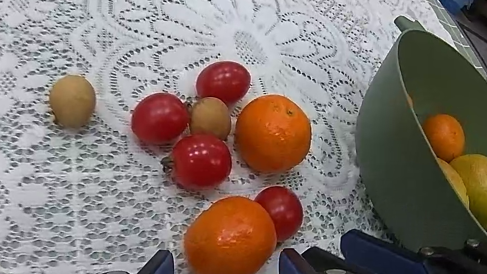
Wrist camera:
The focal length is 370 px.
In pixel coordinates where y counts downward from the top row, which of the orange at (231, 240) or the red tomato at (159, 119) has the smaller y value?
the red tomato
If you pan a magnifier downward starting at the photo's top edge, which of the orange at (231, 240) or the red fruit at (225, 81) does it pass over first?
the red fruit
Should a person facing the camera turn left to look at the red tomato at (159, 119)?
no
